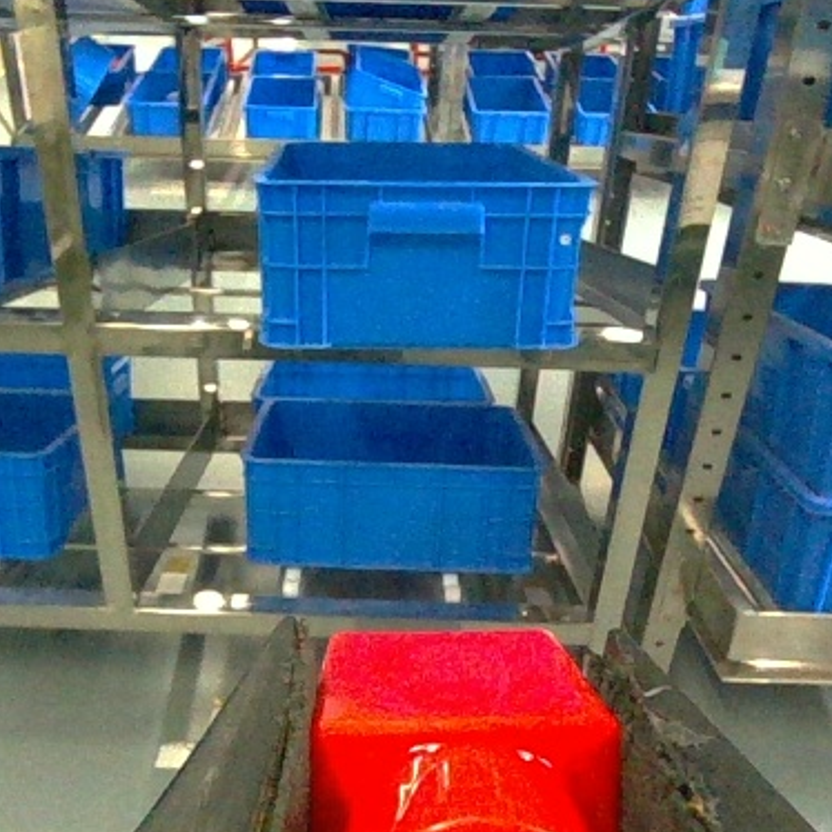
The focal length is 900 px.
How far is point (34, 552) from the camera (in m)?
1.288
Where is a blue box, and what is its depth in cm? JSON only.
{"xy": [394, 245], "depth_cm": 83.8}
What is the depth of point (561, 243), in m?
0.850
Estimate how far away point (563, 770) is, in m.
0.083
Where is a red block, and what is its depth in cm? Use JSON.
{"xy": [463, 746], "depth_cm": 8.4}
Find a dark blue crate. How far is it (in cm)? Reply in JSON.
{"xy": [359, 486], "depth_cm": 124.5}
